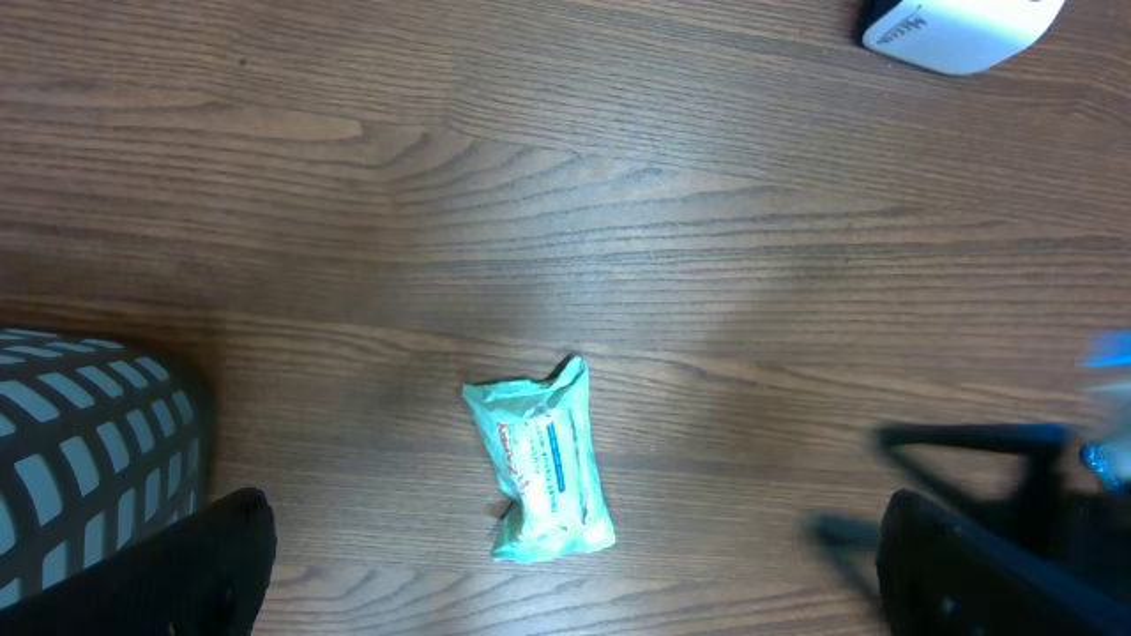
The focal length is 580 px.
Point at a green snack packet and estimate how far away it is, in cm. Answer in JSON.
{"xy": [532, 414], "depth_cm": 35.0}
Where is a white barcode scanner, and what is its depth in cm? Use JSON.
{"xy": [956, 36], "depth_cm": 34.0}
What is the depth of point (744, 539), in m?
0.412
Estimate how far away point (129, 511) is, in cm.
23.7
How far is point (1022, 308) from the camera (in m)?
0.420
